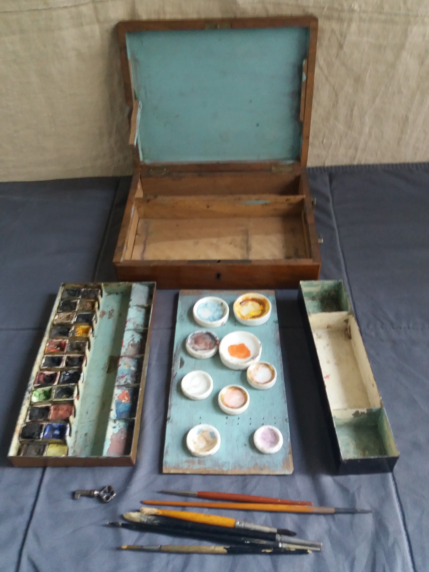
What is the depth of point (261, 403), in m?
0.488
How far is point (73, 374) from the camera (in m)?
0.486
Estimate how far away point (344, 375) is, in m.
0.461
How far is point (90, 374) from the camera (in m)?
0.486
